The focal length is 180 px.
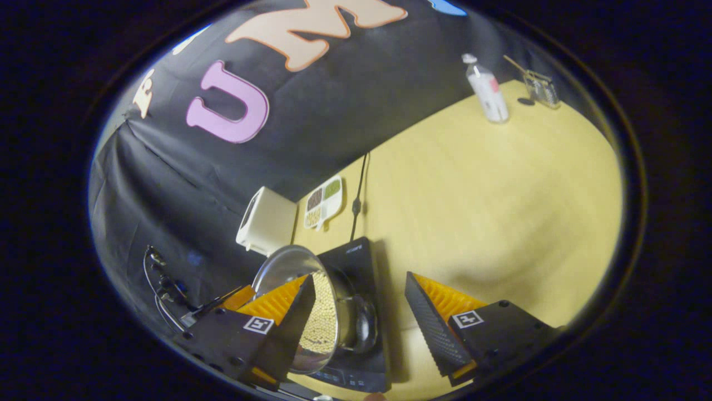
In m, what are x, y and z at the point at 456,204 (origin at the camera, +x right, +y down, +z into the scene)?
(0.174, 0.000, 0.279)

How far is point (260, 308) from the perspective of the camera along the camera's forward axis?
0.286ft

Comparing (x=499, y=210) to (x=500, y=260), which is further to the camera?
(x=499, y=210)

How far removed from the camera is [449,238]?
256mm

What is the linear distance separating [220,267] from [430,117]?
1136 millimetres

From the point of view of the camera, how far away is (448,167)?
13.04 inches

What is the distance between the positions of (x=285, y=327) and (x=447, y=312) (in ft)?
0.321

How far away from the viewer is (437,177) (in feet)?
1.105

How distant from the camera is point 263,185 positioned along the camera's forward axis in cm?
63.3

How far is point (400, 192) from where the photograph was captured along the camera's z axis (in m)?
0.381

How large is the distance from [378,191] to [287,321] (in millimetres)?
382

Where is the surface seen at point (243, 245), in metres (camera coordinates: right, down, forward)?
(-0.360, 0.146, 0.476)

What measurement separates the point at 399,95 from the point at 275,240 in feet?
1.977

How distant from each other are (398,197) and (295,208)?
1.367ft

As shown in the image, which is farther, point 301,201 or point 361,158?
point 301,201

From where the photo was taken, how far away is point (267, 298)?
0.102 metres

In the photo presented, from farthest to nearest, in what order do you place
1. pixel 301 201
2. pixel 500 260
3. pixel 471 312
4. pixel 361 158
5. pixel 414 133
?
pixel 301 201 > pixel 361 158 > pixel 414 133 > pixel 500 260 > pixel 471 312

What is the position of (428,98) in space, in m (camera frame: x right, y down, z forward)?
(0.205, -0.341, 0.396)

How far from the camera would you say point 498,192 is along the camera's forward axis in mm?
230

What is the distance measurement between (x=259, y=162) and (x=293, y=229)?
0.956 feet

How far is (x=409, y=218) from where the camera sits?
0.330 meters

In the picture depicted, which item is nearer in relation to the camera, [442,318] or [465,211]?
[442,318]

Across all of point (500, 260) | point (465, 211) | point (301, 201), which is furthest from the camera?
point (301, 201)
